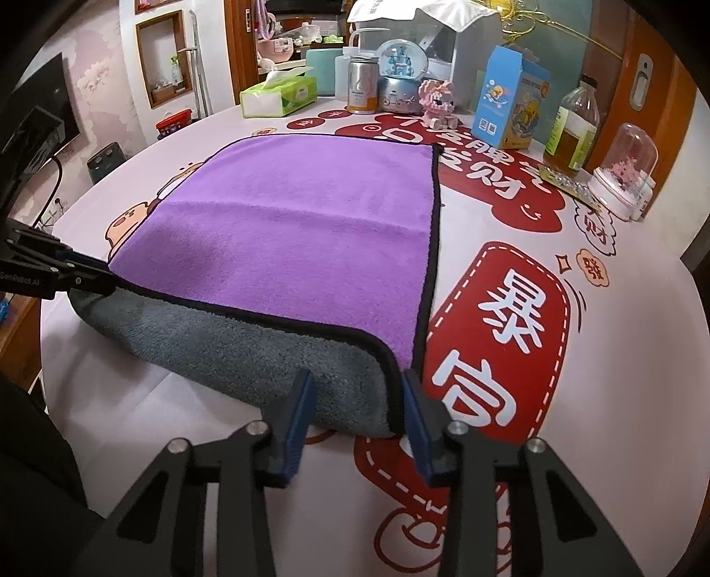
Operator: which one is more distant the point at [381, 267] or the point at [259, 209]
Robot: point at [259, 209]
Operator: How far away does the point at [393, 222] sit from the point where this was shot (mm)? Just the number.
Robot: 209
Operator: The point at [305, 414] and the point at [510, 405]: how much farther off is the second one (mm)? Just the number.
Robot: 37
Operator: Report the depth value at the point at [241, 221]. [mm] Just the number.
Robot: 208
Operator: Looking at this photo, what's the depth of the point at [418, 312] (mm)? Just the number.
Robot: 164
